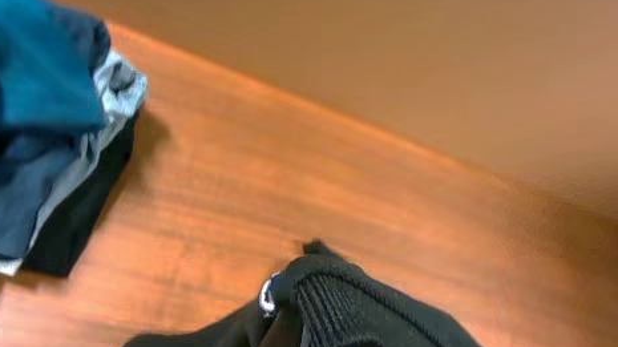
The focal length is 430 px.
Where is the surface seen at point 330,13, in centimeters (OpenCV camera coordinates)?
(2.7, -20.2, 53.7)

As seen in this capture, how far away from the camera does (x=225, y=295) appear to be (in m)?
0.492

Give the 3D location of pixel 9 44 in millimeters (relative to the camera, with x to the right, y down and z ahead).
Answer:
(-246, -106, 356)

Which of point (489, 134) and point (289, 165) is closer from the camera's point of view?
point (289, 165)

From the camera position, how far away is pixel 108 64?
1.456ft

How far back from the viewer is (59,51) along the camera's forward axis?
38.4 cm

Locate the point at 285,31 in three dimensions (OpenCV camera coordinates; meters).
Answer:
(-0.032, -0.191, 0.573)

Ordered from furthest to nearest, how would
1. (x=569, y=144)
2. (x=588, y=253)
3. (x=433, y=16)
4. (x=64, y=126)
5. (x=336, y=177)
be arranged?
(x=588, y=253), (x=569, y=144), (x=336, y=177), (x=433, y=16), (x=64, y=126)

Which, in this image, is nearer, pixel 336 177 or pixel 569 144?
pixel 336 177

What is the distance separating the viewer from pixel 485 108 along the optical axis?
0.635 metres

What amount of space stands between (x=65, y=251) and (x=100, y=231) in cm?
4.3

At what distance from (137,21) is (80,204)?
291mm

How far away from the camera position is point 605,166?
70.7cm

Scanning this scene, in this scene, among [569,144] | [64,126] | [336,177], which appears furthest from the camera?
[569,144]

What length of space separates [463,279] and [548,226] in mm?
252

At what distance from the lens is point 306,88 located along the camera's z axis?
0.662 m

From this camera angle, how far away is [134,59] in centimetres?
59.2

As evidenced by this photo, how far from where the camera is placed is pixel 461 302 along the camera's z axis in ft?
2.010

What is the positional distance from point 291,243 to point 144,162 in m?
0.207

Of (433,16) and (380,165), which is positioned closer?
(433,16)

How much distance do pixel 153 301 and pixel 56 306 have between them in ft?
0.290

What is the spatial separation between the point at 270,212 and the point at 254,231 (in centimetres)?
3.6

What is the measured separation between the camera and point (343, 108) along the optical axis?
2.257ft
